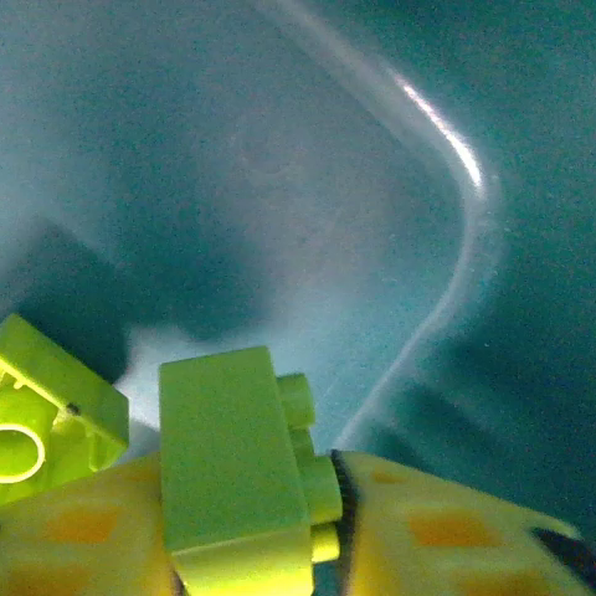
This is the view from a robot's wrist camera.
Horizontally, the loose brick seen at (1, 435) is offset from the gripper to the left.
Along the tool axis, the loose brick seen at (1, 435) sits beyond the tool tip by 0.7 centimeters.
